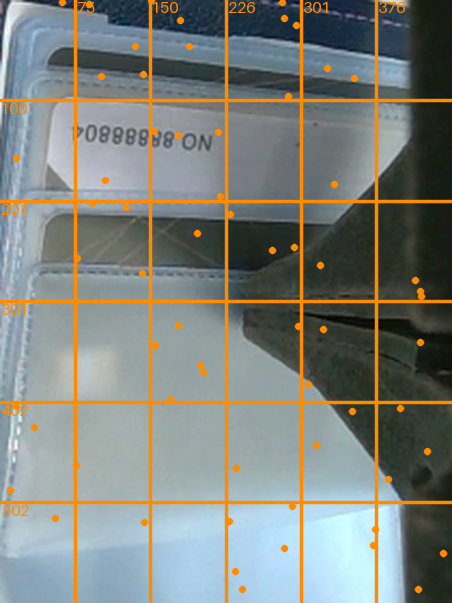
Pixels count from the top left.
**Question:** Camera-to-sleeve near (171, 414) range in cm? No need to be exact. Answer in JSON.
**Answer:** {"result_cm": 15}

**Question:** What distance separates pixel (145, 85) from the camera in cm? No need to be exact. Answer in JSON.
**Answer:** {"result_cm": 13}

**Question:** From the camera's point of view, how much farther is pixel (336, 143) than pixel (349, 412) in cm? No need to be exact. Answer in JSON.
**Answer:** {"result_cm": 5}

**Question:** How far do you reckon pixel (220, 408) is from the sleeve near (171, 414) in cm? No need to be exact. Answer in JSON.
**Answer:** {"result_cm": 1}

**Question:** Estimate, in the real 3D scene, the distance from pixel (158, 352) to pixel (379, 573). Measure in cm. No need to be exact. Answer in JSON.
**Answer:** {"result_cm": 8}

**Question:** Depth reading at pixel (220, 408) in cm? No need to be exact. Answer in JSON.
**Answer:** {"result_cm": 16}

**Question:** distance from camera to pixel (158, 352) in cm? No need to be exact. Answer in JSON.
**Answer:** {"result_cm": 15}

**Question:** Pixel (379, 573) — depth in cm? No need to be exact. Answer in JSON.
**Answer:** {"result_cm": 19}

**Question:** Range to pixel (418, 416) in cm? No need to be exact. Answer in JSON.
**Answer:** {"result_cm": 8}

